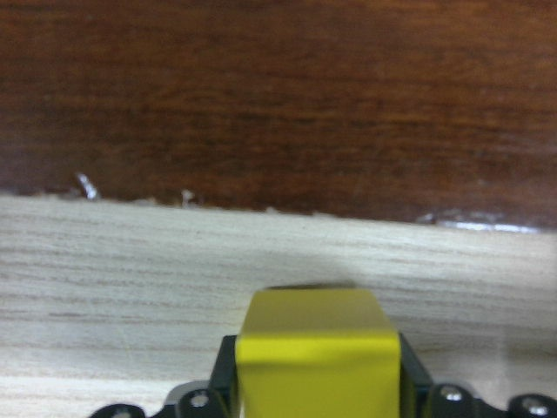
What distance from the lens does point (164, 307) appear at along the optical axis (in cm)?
17.3

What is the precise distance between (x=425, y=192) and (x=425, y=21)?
0.126 feet

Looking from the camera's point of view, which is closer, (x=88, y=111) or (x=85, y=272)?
(x=88, y=111)

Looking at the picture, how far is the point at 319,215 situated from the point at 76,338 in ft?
0.449

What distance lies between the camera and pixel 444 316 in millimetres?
183

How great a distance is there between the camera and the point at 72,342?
0.561 ft

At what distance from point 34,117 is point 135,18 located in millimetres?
30

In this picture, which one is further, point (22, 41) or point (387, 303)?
point (387, 303)

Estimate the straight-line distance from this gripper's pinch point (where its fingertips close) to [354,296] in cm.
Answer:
3.0

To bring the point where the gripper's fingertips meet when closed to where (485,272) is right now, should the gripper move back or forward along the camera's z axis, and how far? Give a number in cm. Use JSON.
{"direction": "forward", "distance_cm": 2.3}

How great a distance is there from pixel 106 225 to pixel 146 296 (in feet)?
0.112

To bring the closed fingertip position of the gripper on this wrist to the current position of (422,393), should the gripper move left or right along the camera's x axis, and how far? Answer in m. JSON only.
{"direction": "right", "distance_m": 0.029}

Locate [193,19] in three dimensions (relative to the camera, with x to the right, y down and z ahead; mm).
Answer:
(-19, -41, 87)

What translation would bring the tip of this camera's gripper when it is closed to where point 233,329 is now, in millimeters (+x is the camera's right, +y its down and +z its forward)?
(-33, -5, 16)

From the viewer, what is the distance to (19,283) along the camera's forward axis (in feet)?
0.550

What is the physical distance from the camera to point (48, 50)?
0.085 meters

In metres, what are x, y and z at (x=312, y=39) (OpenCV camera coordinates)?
(0.007, -0.037, 0.089)

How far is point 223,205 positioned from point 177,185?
1.1 centimetres

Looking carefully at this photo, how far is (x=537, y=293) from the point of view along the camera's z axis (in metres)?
0.186

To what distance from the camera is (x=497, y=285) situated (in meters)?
0.184

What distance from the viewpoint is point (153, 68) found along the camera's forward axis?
86mm

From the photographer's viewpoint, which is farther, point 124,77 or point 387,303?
point 387,303

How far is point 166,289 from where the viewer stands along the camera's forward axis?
0.566 ft

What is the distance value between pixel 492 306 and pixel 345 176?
0.136 m

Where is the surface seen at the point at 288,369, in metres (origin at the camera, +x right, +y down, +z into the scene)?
(0.002, 0.054, 0.134)
